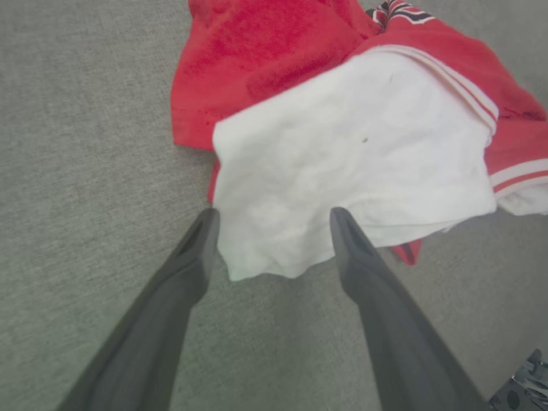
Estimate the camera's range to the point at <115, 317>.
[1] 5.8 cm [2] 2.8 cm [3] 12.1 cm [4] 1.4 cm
3
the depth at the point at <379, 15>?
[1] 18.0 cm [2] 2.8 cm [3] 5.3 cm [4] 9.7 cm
1
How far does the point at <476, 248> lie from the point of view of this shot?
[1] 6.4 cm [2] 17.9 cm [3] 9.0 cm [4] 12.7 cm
2
